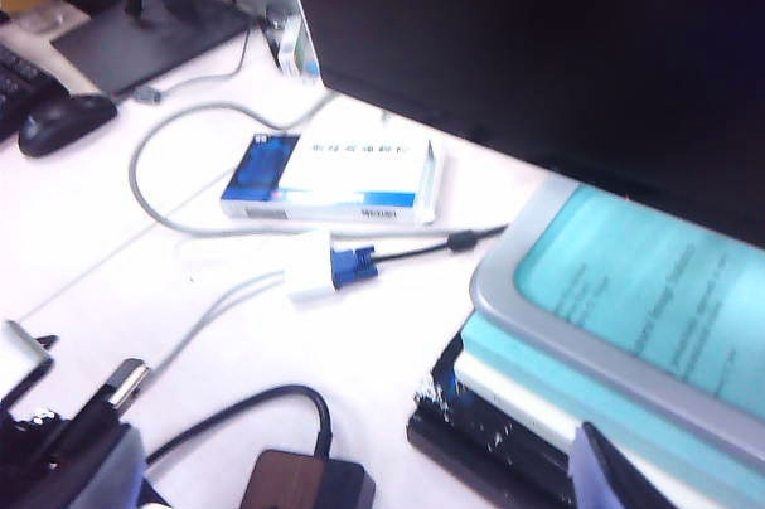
> Does the charger at (290, 481) lie on the left-hand or right-hand side of the gripper?
left
> Gripper-frame vertical error to the charger at (290, 481)?
9.6 inches down
> What's the approach-axis offset to the charger at (290, 481) from the fingertips?
roughly 5.9 inches
